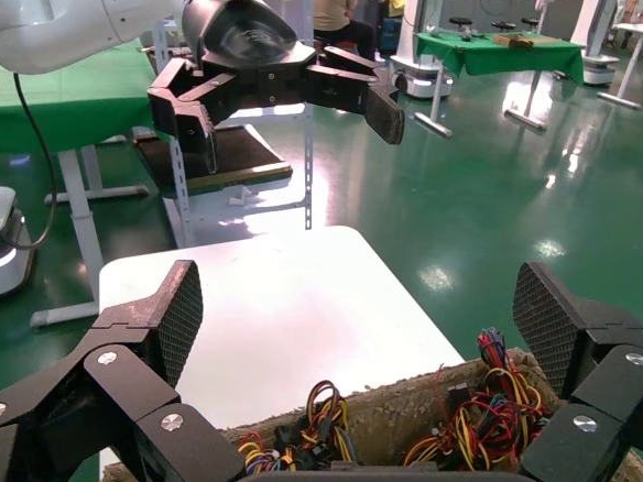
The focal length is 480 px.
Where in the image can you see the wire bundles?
[504, 417]

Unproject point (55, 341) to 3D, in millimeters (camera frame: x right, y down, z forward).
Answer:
(-868, 330, 1564)

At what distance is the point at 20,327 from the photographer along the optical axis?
5.322ft

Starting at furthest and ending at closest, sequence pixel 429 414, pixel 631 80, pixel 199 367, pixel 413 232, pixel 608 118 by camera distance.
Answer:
1. pixel 631 80
2. pixel 608 118
3. pixel 413 232
4. pixel 199 367
5. pixel 429 414

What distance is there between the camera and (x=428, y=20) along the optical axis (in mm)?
4082

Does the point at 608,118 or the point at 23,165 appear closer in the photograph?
the point at 23,165

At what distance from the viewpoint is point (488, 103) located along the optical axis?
4.100 metres

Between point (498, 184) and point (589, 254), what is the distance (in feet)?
2.429

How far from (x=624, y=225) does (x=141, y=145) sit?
2.378 m

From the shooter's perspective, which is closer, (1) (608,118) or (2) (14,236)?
(2) (14,236)

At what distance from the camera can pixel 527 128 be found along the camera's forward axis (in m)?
3.603

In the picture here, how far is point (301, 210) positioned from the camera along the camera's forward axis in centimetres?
208.7

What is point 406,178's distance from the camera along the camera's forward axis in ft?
9.327

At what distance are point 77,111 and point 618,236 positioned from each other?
7.902 ft

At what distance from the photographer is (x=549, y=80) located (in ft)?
15.744

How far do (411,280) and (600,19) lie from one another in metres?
4.117

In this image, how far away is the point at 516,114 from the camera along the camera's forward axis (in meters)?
3.801

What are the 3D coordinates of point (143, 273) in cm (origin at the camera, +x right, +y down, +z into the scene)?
(-35.2, 6.5, 95.2)
